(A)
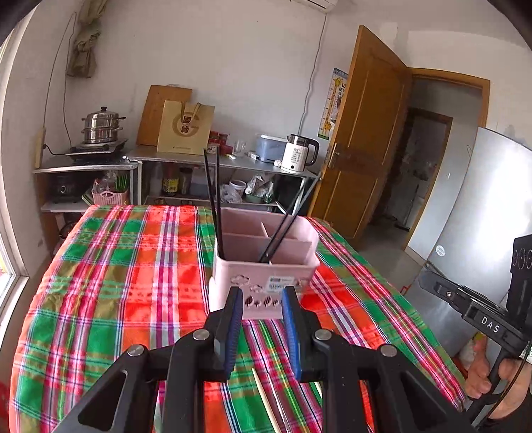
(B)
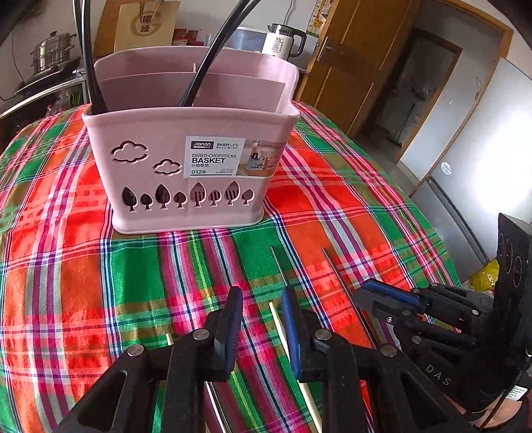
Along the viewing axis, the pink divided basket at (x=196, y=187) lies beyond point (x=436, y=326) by 6.1 cm.
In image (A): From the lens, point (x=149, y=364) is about 5.5 cm away.
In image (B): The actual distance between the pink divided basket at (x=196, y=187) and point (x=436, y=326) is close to 19.8 cm.
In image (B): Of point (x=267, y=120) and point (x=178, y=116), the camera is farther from point (x=267, y=120).
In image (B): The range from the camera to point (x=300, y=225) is 21.7 cm.
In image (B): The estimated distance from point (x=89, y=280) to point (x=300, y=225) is 20.0 cm.
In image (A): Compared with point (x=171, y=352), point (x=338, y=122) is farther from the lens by 121.5 cm.
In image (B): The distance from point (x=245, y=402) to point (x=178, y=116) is 18.1 cm.
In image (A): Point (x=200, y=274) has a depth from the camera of 37.0 cm.
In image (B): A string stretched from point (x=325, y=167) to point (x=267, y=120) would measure 20.4 cm.
